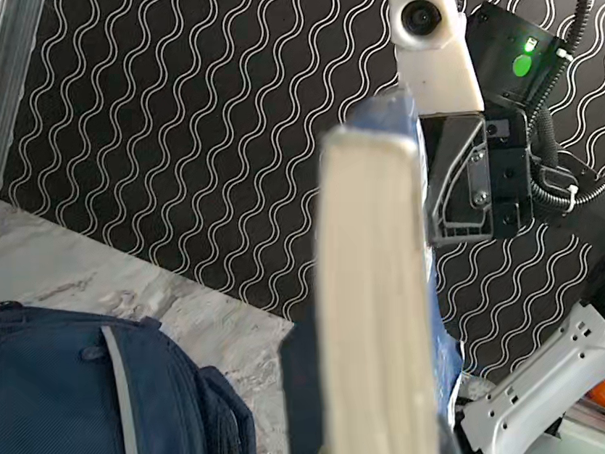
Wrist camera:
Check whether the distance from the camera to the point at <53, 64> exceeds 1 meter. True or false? False
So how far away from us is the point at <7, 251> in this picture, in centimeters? The camera is 75.4 centimeters from the point at <7, 251>.
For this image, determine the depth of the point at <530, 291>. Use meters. 0.792 meters.
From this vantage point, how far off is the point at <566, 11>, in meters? The point at <566, 11> sits about 0.585 meters away.
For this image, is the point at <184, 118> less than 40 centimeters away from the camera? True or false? False
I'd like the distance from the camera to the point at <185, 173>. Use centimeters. Close to 84.7 centimeters.
